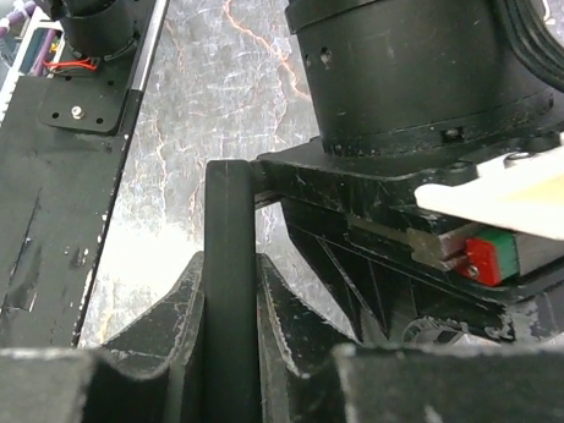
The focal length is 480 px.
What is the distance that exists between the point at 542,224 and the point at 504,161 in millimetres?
19

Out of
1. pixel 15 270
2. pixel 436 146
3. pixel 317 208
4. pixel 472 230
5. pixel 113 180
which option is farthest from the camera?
pixel 113 180

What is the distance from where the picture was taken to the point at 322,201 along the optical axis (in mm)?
120

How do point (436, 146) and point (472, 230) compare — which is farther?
point (436, 146)

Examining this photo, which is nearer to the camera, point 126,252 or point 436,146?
point 436,146

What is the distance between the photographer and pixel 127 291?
36.0cm

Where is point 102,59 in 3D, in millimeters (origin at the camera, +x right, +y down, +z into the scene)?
(-163, -138, 417)

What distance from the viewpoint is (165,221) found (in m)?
0.382

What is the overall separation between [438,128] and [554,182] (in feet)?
0.102

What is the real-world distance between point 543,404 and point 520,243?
53mm

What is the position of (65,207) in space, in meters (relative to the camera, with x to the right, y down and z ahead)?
(-0.177, -0.003, 0.377)

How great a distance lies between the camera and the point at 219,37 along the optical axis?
1.484ft

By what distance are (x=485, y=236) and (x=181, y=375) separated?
0.177 ft

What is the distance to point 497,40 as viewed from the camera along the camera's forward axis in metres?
0.101

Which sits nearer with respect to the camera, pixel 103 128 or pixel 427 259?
pixel 427 259

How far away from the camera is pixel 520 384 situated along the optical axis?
0.114 feet

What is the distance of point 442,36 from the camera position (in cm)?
9.9

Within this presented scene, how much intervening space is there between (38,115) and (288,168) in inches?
13.77

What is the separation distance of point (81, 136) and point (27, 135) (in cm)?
4.8

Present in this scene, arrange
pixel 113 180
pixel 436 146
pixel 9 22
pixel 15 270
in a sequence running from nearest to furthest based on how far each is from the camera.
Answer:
pixel 436 146 < pixel 15 270 < pixel 113 180 < pixel 9 22

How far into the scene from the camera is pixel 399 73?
0.104 meters

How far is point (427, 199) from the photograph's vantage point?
84 mm

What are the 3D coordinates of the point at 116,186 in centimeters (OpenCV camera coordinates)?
(-13.8, -2.1, 38.9)
